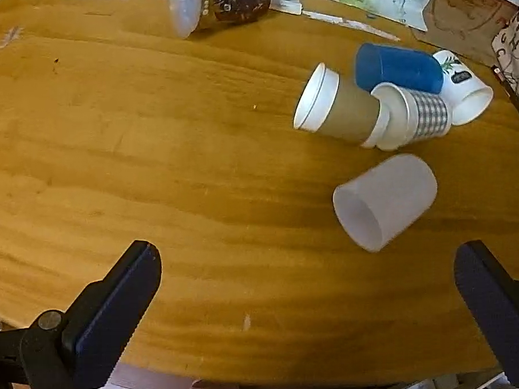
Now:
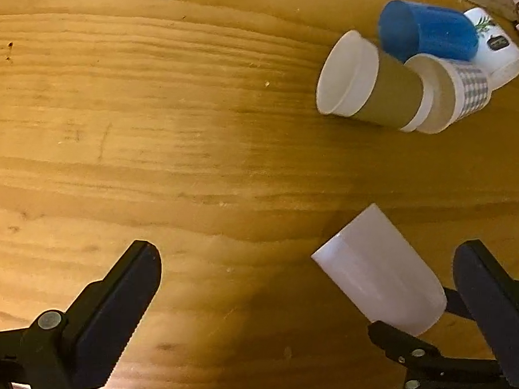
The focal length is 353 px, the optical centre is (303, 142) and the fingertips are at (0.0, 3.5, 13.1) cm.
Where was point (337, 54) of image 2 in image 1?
[310, 83]
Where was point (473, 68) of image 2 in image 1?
[432, 96]
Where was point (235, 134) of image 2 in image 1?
[225, 141]
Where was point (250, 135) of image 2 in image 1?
[237, 142]
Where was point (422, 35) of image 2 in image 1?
[383, 68]
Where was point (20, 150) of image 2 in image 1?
[54, 136]
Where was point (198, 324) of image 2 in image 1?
[171, 284]
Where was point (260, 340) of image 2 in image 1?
[224, 306]
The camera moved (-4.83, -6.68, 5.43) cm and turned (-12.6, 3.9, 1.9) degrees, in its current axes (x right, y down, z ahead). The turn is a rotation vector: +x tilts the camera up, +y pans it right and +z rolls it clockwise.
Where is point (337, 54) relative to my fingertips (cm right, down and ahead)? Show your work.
Match in image 1: (310, 83)
Lens distortion: small
Corrected for the turn = (310, 83) rotated by (12.6, -3.9, -1.9) degrees = (282, -1)
Parallax in x = 282 - 337 = -55 px
Pixels from centre = 282 - 303 = -21 px
Depth = (focal length × move right - pixels from centre × move ahead) / parallax = (353 × (-4.83) - (-21) × 5.43) / (-55) = (-1704.99 - (-114.03)) / (-55) = -1590.96 / (-55) = 28.9 cm
Right of the camera ≈ 2.8 cm
Down from the camera ≈ -7.4 cm
From the fingertips = (right, down, depth) - fingertips = (2.8, -7.4, 28.9) - (0.0, 3.5, 13.1) = (2.8, -10.9, 15.8) cm
Between the fingers? no
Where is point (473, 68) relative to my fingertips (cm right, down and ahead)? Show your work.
Match in image 1: (432, 96)
Lens distortion: too large to triangulate
Depth ≈ 31.1 cm
Right of the camera ≈ 16.6 cm
Down from the camera ≈ -7.3 cm
From the fingertips = (right, down, depth) - fingertips = (16.6, -7.3, 31.1) - (0.0, 3.5, 13.1) = (16.6, -10.8, 18.0) cm
Between the fingers? no
